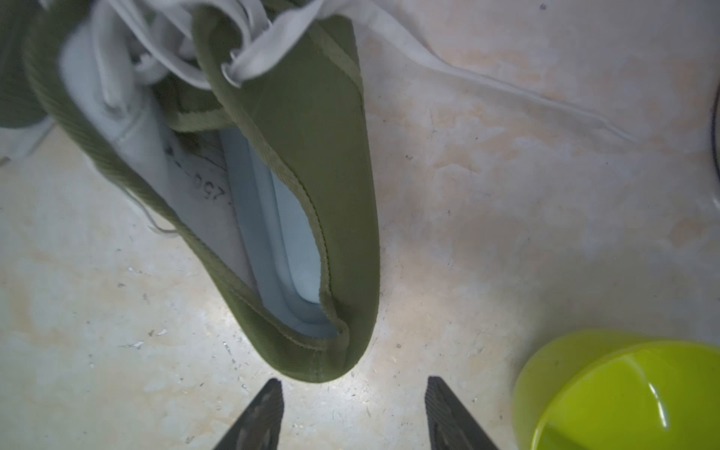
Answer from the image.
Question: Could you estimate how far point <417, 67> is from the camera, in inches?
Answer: 6.1 in.

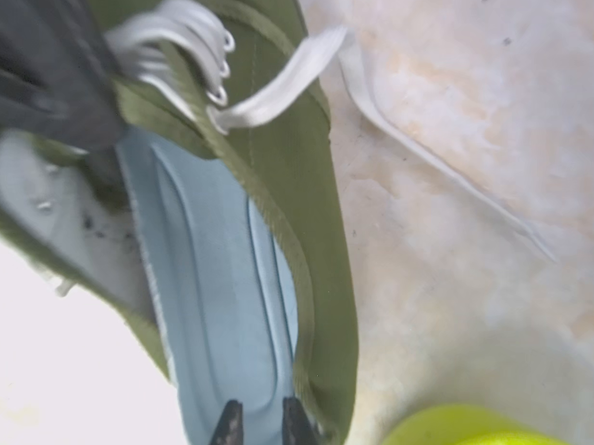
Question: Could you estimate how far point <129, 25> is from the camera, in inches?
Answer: 2.9 in.

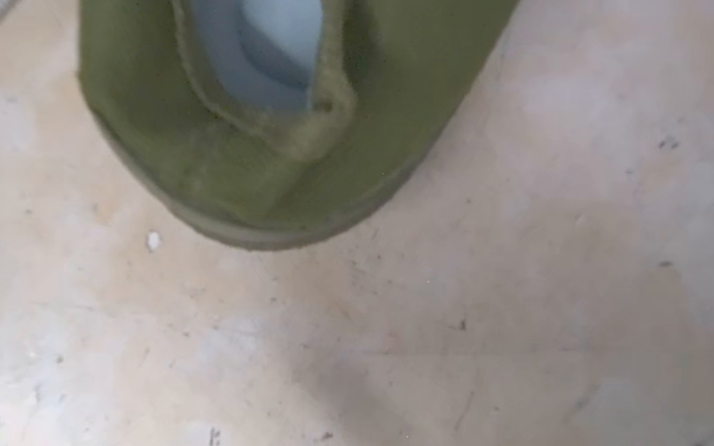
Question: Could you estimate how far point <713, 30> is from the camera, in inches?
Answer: 5.4 in.

